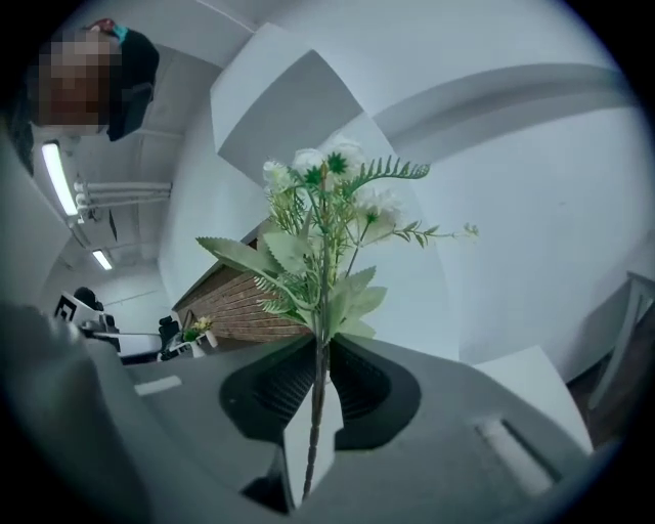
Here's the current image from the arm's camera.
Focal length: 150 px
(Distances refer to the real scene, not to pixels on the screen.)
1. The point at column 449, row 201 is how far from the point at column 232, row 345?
1.652m.
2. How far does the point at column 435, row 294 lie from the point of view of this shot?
0.288m.
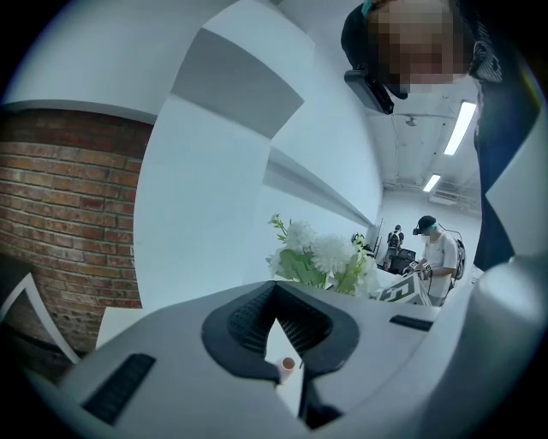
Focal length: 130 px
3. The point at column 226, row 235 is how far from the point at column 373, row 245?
4.506m.
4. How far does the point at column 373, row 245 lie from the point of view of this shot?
3.414m.
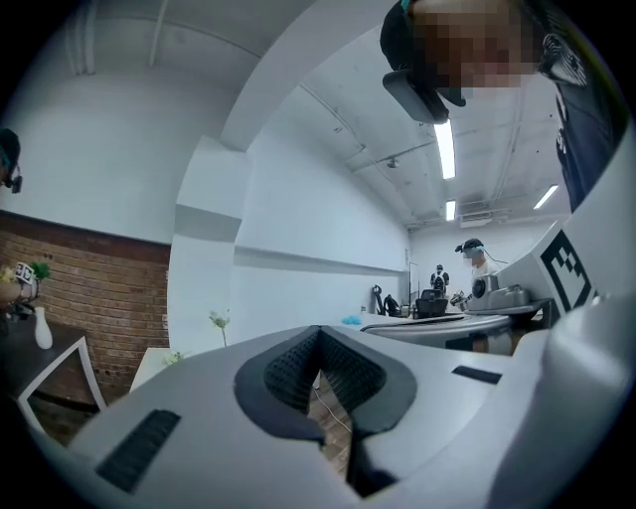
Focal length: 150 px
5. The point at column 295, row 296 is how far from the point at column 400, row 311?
1.973m.
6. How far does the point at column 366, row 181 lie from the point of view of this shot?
2.613m.
